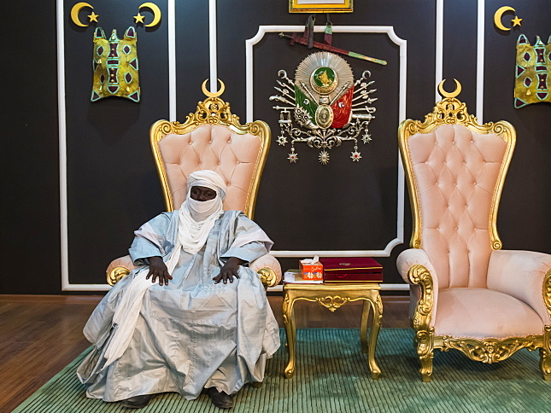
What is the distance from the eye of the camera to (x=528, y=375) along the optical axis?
2956 mm

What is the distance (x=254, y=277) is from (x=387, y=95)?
229 cm

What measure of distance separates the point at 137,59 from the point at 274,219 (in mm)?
1606

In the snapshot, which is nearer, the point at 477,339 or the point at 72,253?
the point at 477,339

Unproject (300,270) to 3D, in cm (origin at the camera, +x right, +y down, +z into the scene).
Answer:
(13, 33, 311)

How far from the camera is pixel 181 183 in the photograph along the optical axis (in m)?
3.45

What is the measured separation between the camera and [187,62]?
457 centimetres

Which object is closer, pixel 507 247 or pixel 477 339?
pixel 477 339

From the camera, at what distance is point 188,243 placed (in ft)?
9.99

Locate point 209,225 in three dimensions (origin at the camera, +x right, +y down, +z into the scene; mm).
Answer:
(-344, 101, 3121)

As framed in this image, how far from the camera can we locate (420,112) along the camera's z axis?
4.56 meters

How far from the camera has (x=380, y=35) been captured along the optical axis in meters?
4.52

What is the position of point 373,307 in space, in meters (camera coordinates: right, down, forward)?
(0.49, 0.50, 2.93)

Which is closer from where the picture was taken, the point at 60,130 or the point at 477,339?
the point at 477,339

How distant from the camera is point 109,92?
14.8 feet

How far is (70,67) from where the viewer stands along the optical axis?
458cm

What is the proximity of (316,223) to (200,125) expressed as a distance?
1428mm

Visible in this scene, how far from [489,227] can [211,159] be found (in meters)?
1.64

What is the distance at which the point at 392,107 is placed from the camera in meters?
4.55

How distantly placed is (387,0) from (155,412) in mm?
3436

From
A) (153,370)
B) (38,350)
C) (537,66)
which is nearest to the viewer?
(153,370)

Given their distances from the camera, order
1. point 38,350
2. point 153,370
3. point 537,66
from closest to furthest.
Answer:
point 153,370 → point 38,350 → point 537,66

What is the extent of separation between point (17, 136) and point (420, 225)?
3.16 meters
